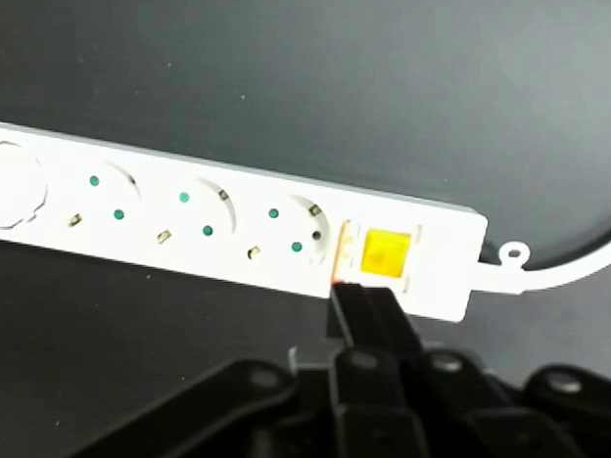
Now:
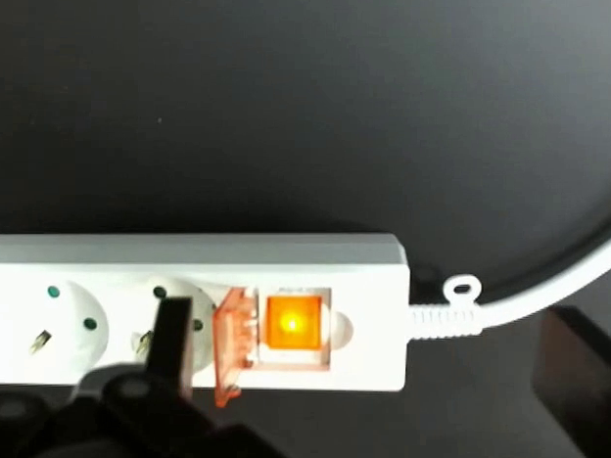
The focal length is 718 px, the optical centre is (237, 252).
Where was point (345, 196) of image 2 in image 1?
[416, 182]
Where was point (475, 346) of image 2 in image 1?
[513, 318]
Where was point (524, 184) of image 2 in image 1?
[560, 181]
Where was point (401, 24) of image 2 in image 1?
[471, 48]
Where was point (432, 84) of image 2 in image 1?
[492, 96]
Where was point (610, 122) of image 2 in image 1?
out of view
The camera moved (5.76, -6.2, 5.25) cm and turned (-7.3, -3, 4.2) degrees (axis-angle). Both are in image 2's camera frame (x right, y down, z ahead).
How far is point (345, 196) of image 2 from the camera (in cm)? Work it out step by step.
Match in image 1: (416, 182)
Lens distortion: small
Without the rotation = (416, 182) rotated by (7.3, 3, -4.2) degrees = (452, 71)
Parallax in y = 71 - 196 = -125 px
Pixels from centre = 71 - 252 = -181 px
Depth = (focal length * move down - pixels from centre * move ahead) / parallax = (718 * (-6.2) - (-181) * 5.25) / (-125) = (-4451.6 - (-950.25)) / (-125) = -3501.35 / (-125) = 28.0 cm
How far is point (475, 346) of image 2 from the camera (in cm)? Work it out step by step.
Match in image 1: (513, 318)
Lens distortion: small
Without the rotation = (513, 318) rotated by (7.3, 3, -4.2) degrees = (557, 205)
Parallax in y = 205 - 346 = -141 px
Pixels from centre = 205 - 252 = -47 px
Depth = (focal length * move down - pixels from centre * move ahead) / parallax = (718 * (-6.2) - (-47) * 5.25) / (-141) = (-4451.6 - (-246.75)) / (-141) = -4204.85 / (-141) = 29.8 cm
